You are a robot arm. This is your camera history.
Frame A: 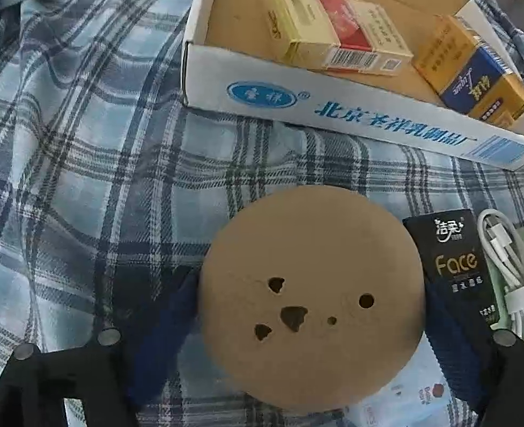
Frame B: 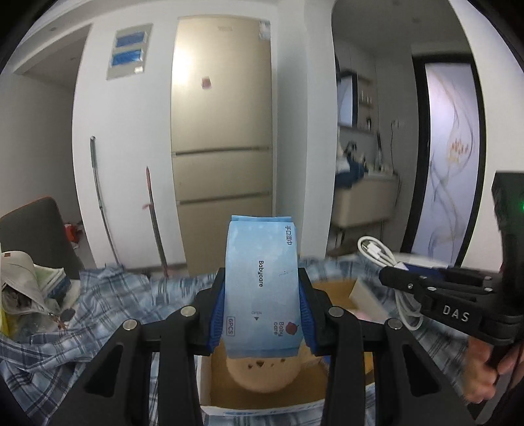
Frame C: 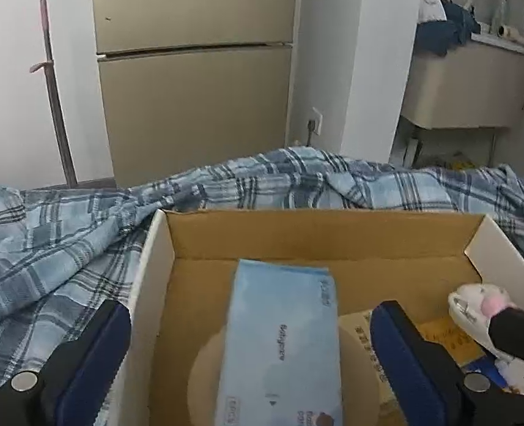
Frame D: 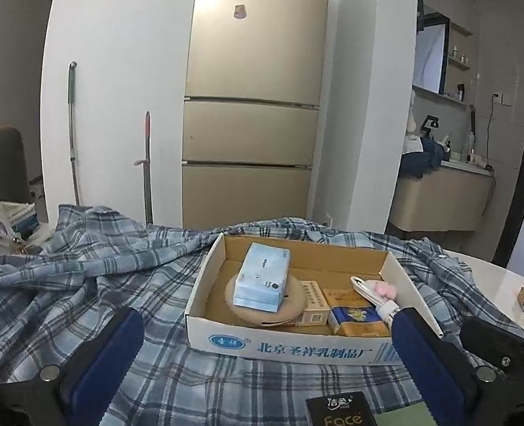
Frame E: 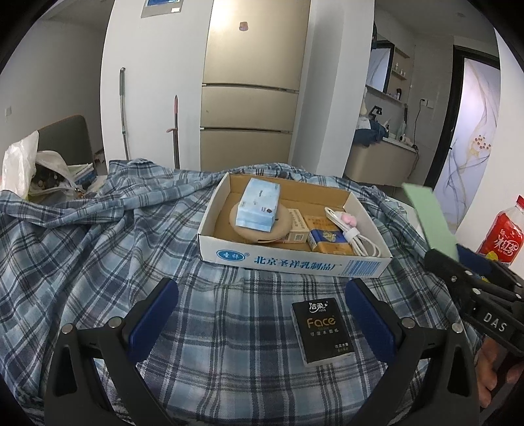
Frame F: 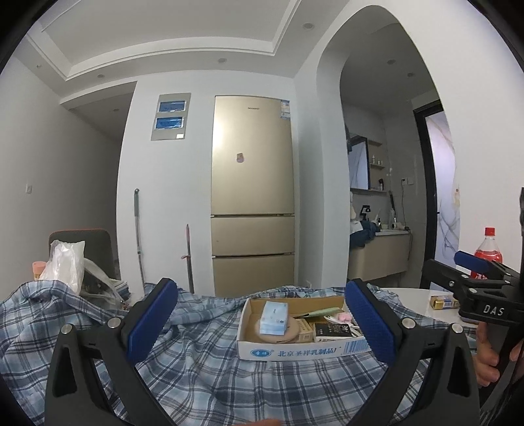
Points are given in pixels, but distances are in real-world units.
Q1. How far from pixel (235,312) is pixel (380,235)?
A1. Going straight from pixel (380,235) to pixel (235,312) covers 1.466 meters.

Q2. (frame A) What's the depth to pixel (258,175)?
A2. Pixel (258,175) lies at roughly 0.146 meters from the camera.

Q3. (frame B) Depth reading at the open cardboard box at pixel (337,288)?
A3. The open cardboard box at pixel (337,288) is at a depth of 0.304 meters.

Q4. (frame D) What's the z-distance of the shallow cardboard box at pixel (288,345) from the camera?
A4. Relative to the camera, the shallow cardboard box at pixel (288,345) sits at a depth of 0.235 meters.

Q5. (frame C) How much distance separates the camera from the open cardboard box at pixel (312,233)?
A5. From where the picture was taken, the open cardboard box at pixel (312,233) is about 0.247 meters away.

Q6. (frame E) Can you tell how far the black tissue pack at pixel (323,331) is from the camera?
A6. Measured from the camera, the black tissue pack at pixel (323,331) is 0.154 meters away.

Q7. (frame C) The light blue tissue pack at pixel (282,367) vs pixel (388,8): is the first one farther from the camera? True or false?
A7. False

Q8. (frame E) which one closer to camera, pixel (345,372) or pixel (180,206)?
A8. Measured from the camera, the closer of pixel (345,372) and pixel (180,206) is pixel (345,372).

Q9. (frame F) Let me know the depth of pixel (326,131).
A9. Along the camera's viewing axis, pixel (326,131) is 1.398 meters out.

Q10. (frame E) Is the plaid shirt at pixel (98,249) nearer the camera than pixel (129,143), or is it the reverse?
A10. Of the two, the plaid shirt at pixel (98,249) and pixel (129,143), the one nearest the camera is the plaid shirt at pixel (98,249).

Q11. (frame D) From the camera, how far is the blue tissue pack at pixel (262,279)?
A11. The distance between the camera and the blue tissue pack at pixel (262,279) comes out to 0.263 meters.

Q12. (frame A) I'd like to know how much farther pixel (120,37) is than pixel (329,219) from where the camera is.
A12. Along the optical axis, pixel (120,37) is offset behind pixel (329,219) by 0.050 meters.

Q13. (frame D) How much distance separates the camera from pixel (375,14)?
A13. The scene depth at pixel (375,14) is 1.091 meters.

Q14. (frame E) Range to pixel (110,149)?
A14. The scene depth at pixel (110,149) is 1.272 meters.

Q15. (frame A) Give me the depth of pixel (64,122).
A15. The camera sees pixel (64,122) at a depth of 0.135 meters.

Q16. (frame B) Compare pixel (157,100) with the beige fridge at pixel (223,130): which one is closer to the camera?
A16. Of pixel (157,100) and the beige fridge at pixel (223,130), nearest the camera position is the beige fridge at pixel (223,130).

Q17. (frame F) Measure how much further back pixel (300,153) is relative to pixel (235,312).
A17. From the camera, pixel (300,153) is more distant than pixel (235,312) by 1.348 meters.

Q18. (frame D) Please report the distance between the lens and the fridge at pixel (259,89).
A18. The fridge at pixel (259,89) is at a depth of 1.063 meters.

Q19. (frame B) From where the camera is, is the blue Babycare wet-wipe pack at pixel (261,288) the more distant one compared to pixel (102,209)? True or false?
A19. False

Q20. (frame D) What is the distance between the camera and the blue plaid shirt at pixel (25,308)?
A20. The z-distance from the camera to the blue plaid shirt at pixel (25,308) is 0.237 meters.

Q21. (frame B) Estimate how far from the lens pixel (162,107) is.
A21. Judging by eye, pixel (162,107) is 1.139 meters from the camera.

